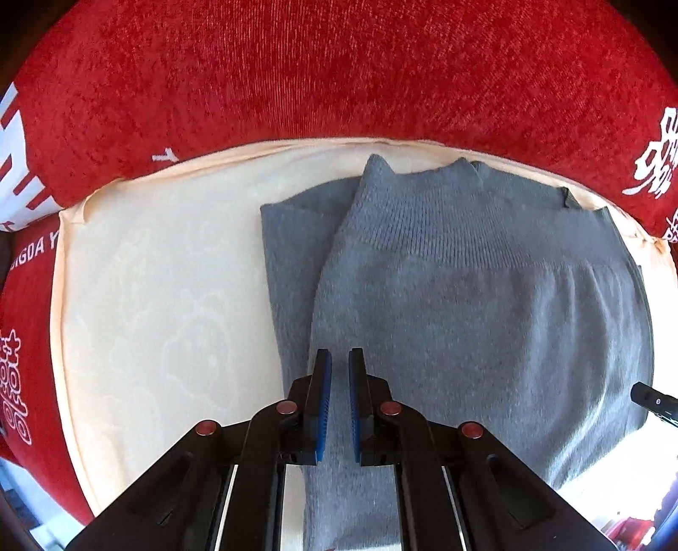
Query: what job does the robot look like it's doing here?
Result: Probably folding clothing
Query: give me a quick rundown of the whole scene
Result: A grey knit garment lies partly folded on a cream cloth, with a ribbed band near its top. Red fabric with white lettering and patterns surrounds the cloth at the top and left. A black two-fingered gripper reaches in from the bottom, and the tip of another dark tool shows at the right edge.
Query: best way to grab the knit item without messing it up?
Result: Pinch a folded edge gently and lift slowly so the knit doesn't stretch or snag.
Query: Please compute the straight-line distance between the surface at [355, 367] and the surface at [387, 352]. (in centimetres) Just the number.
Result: 4.4
